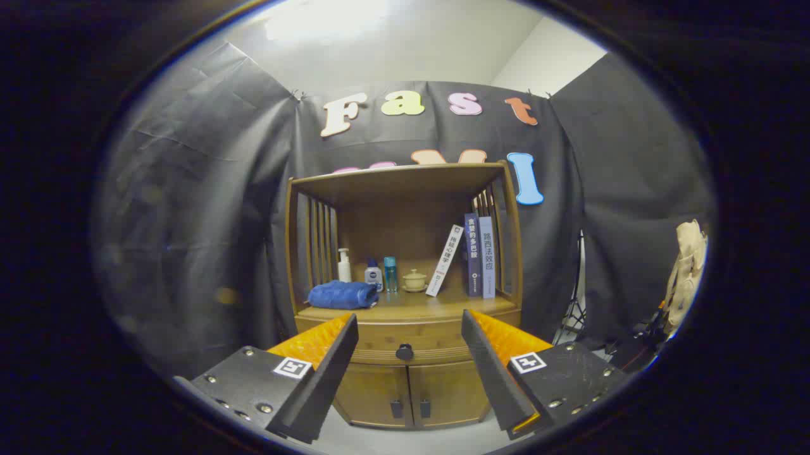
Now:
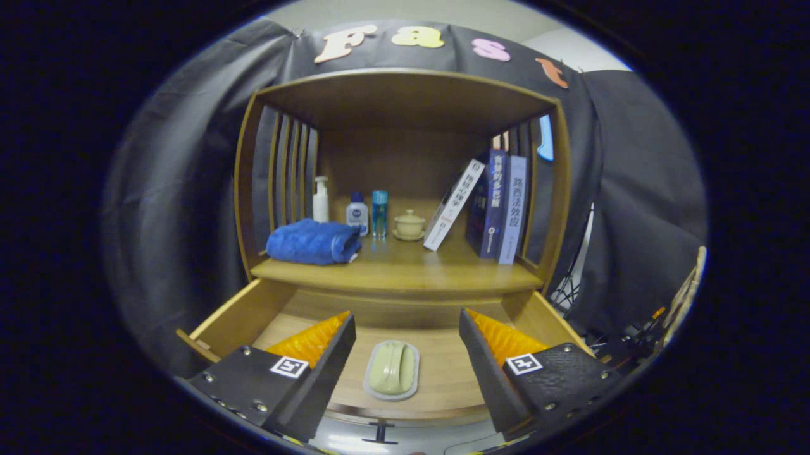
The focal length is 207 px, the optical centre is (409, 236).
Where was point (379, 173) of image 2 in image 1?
[387, 241]
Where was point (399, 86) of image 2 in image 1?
[390, 179]
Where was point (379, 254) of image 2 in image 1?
[393, 302]
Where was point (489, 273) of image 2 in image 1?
[477, 305]
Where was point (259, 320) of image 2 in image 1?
hidden
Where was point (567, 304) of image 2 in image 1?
[579, 325]
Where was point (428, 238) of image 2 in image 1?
[429, 288]
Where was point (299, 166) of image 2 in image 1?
[326, 239]
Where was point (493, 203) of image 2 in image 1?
[472, 255]
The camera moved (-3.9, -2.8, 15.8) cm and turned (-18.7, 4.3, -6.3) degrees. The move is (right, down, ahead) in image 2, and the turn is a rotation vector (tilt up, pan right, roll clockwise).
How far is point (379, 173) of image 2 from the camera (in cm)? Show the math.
In image 1: (387, 241)
Lens distortion: too large to triangulate
Estimated depth: about 57.9 cm
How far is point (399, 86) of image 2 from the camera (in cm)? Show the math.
In image 1: (390, 179)
Lens distortion: too large to triangulate
Estimated depth: about 26.5 cm
